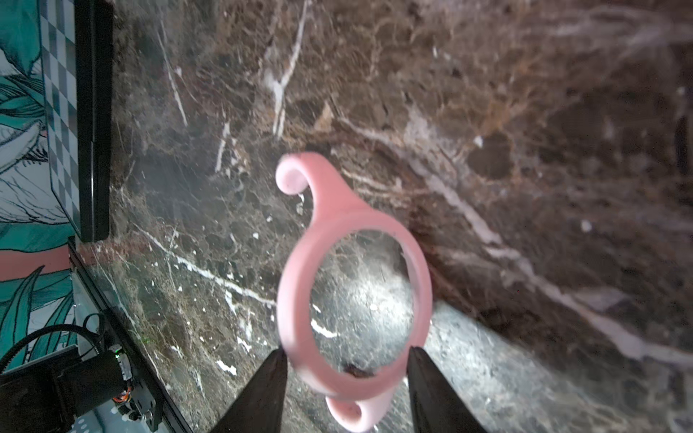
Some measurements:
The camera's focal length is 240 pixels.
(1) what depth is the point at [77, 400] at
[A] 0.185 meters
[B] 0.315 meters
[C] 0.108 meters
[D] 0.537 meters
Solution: [B] 0.315 meters
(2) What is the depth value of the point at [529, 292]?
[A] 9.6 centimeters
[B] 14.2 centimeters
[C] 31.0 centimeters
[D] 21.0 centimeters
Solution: [A] 9.6 centimeters
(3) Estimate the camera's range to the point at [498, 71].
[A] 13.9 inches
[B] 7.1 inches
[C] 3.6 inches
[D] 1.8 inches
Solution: [C] 3.6 inches
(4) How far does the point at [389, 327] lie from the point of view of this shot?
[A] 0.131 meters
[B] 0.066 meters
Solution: [A] 0.131 meters
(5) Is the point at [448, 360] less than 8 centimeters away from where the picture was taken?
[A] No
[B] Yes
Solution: [A] No
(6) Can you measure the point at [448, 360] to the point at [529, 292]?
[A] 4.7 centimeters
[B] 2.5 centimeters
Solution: [A] 4.7 centimeters
